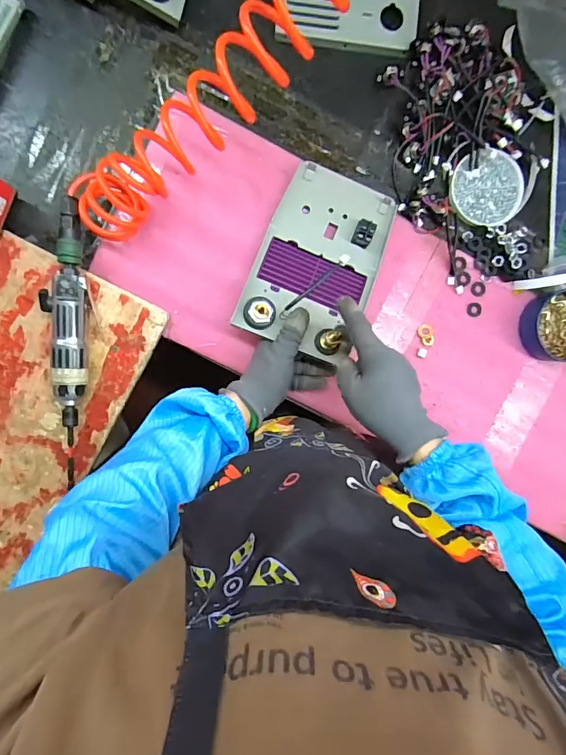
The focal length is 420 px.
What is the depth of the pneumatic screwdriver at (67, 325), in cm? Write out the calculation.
Edges: (69, 195), (67, 488)
Physical size across the view: about 35.3 cm
Size in the image = sqrt((69 - 67)^2 + (488 - 195)^2) = 293 px
Depth = focal length * physical size / size in the image = 420 * 35.3 / 293 = 50.6 cm
